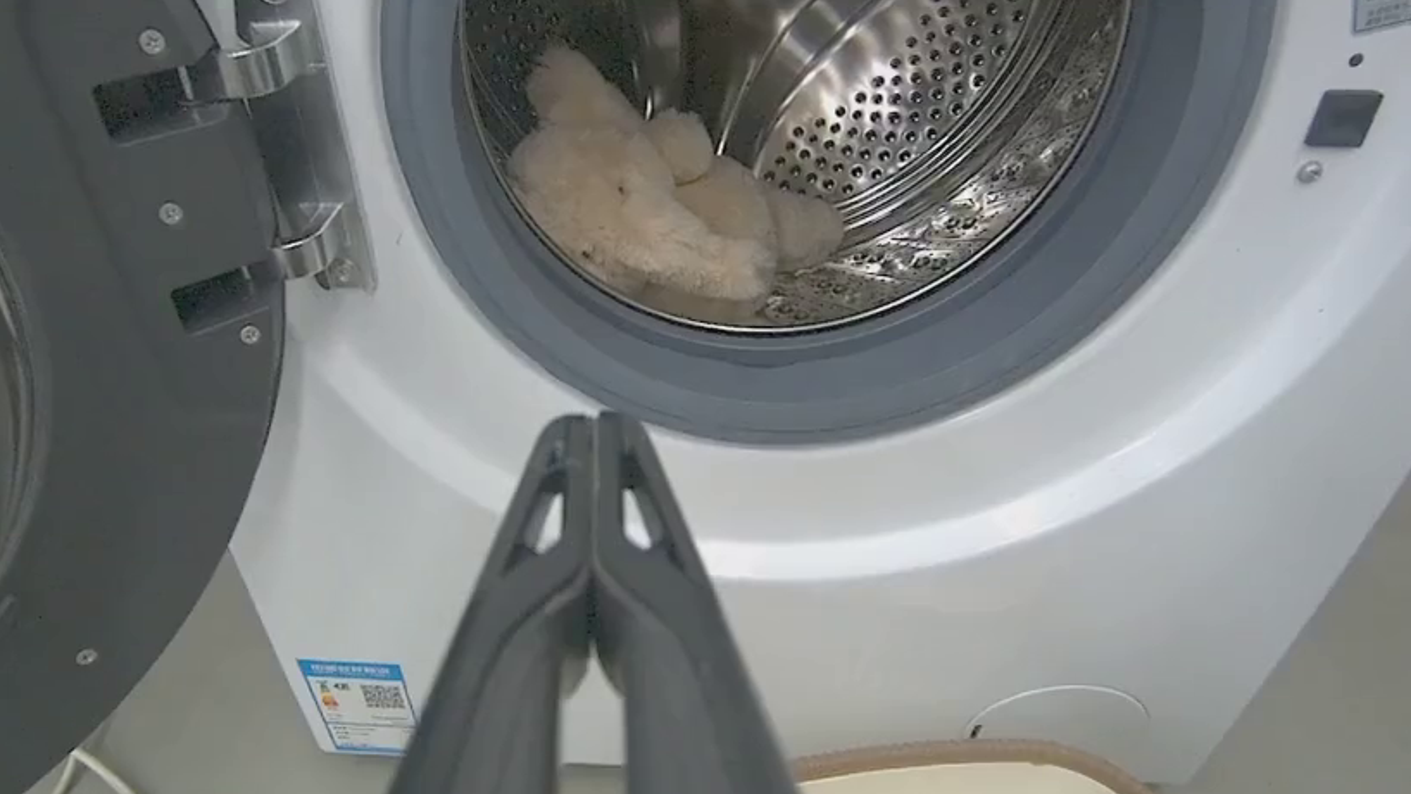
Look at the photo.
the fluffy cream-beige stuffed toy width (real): 167 millimetres
